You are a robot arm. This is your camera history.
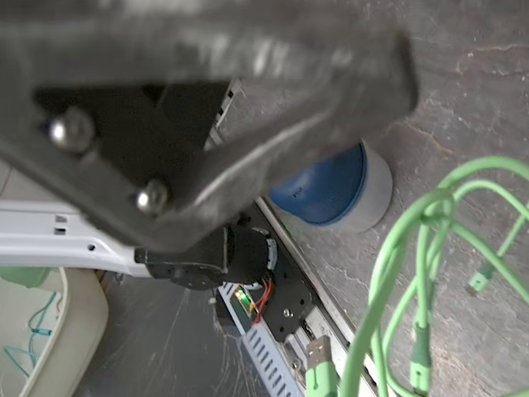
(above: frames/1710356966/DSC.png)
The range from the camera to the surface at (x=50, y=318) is 88.1 cm.
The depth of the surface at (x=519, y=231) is 29.7 cm.
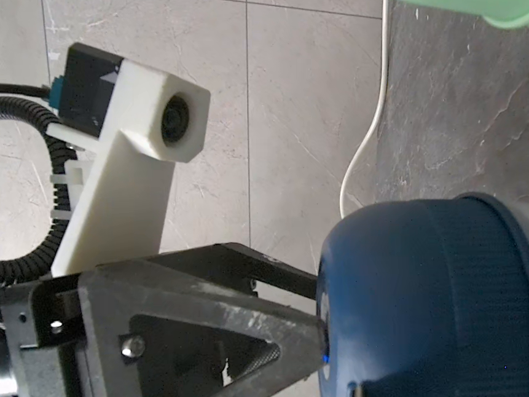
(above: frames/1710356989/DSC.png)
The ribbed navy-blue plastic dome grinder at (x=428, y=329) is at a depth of 9.6 cm.
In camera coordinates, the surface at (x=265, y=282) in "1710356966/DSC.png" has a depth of 48.6 cm.
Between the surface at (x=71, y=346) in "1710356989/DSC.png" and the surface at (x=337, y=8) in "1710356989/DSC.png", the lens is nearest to the surface at (x=71, y=346) in "1710356989/DSC.png".
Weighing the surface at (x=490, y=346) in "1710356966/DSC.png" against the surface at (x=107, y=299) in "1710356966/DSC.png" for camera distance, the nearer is the surface at (x=490, y=346) in "1710356966/DSC.png".
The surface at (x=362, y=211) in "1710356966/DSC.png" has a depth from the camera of 37.7 cm.
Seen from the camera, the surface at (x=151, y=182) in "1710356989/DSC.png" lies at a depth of 19.0 cm.
